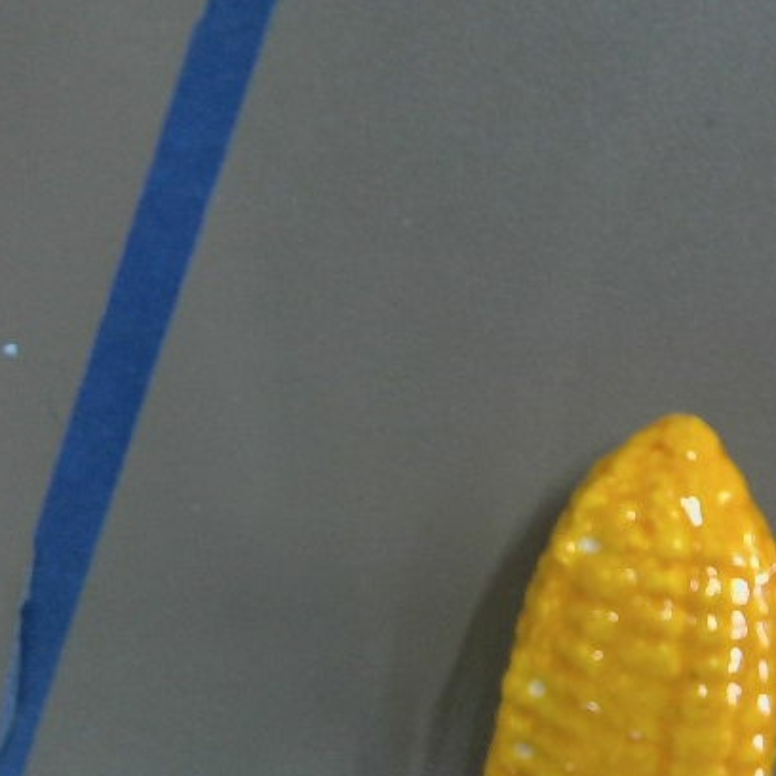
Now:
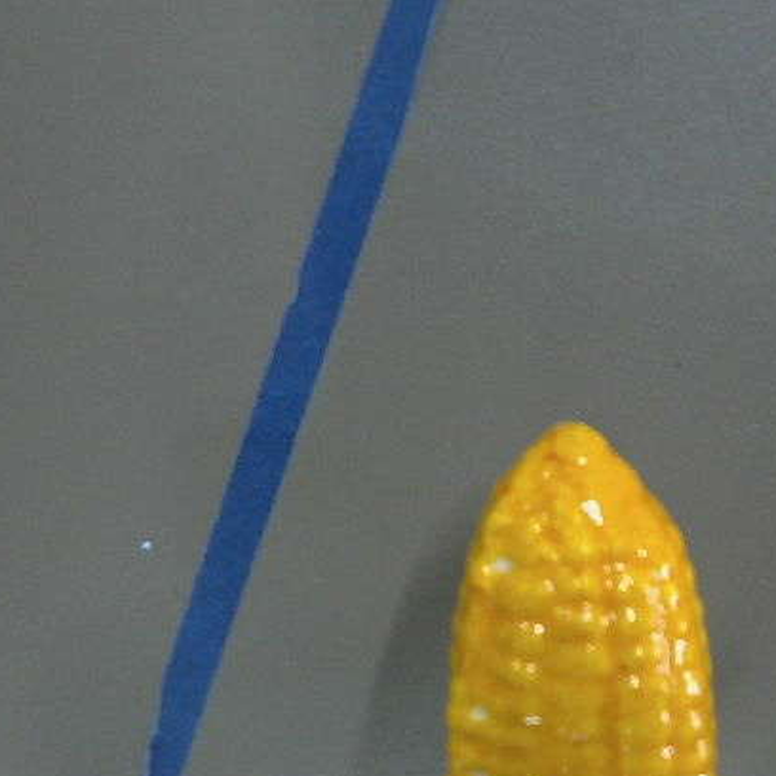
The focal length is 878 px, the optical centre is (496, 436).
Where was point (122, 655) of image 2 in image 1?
out of view
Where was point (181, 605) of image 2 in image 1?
[58, 430]
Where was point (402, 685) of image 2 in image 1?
[345, 540]
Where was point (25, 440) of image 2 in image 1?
out of view
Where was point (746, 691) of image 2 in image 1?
hidden
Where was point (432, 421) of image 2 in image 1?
[389, 189]
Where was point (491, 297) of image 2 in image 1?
[471, 19]
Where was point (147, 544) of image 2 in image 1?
[11, 348]
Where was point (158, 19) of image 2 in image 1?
out of view
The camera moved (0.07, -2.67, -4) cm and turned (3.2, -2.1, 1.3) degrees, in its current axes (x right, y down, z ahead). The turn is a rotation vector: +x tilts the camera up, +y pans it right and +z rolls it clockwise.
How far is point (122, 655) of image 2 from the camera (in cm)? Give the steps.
Match in image 1: out of view, so can't triangulate
Estimated depth ≈ 18.5 cm
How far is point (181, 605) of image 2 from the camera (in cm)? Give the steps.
Match in image 1: (58, 430)
Lens distortion: small
Corrected for the turn = (58, 430) rotated by (-3.2, 2.1, -1.3) degrees = (97, 488)
Parallax in y = 488 − 605 = -117 px
Pixels from centre = 488 − 436 = 52 px
Depth = (focal length × move down − pixels from centre × move ahead) ÷ parallax = (878 × (-2.67) − 52 × (-4)) ÷ (-117) = (-2344.26 − (-208)) ÷ (-117) = -2136.26 ÷ (-117) = 18.3 cm
